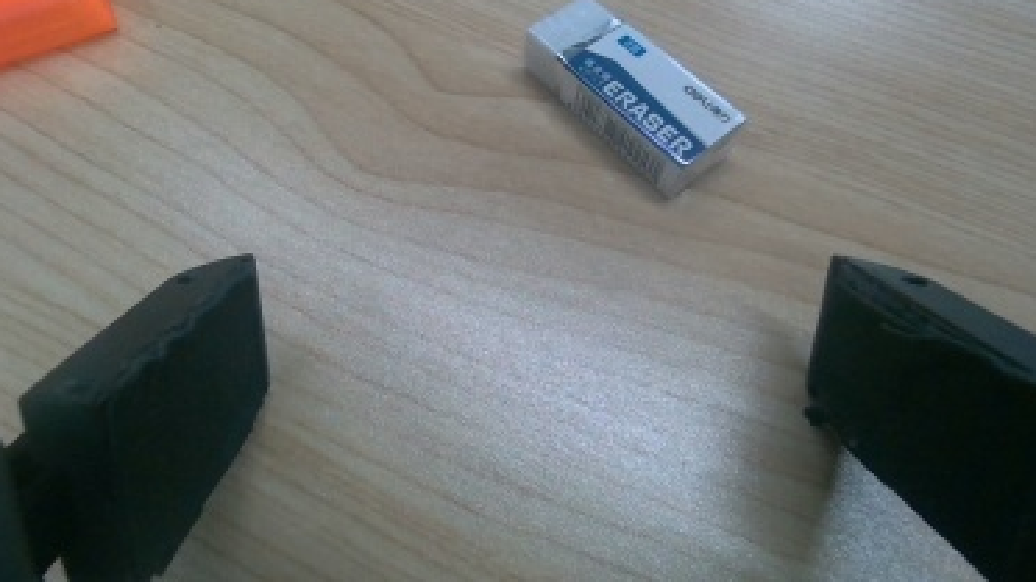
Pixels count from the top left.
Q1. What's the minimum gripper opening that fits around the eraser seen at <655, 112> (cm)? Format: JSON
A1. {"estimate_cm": 2.0}

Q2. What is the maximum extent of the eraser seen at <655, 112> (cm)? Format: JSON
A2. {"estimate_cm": 4.4}

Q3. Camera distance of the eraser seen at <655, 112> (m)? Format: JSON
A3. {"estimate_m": 0.111}

